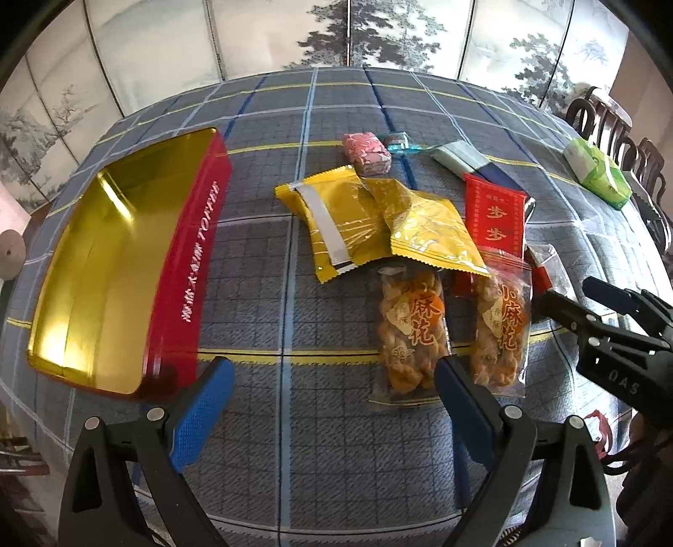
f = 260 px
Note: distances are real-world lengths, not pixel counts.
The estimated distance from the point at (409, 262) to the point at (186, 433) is 149 millimetres.
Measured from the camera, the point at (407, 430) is 126 millimetres away.
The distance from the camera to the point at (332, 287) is 170 millimetres.
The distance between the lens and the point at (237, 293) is 169 millimetres.
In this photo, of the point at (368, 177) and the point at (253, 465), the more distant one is the point at (368, 177).
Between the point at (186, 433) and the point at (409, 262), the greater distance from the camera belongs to the point at (409, 262).
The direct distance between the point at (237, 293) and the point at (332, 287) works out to 65 millimetres.
